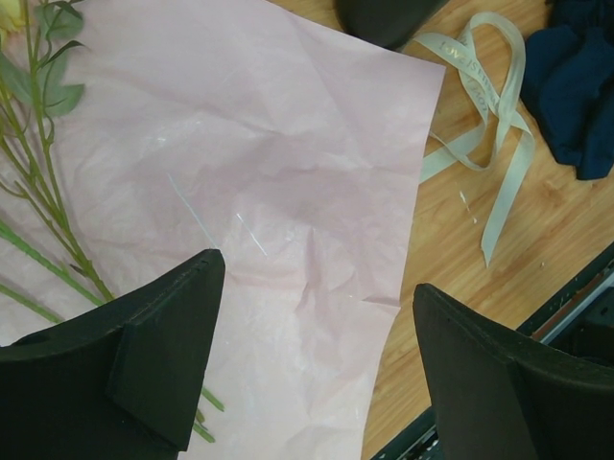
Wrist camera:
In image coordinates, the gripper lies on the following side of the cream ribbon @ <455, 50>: left.
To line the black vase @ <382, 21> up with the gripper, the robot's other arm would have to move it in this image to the left.
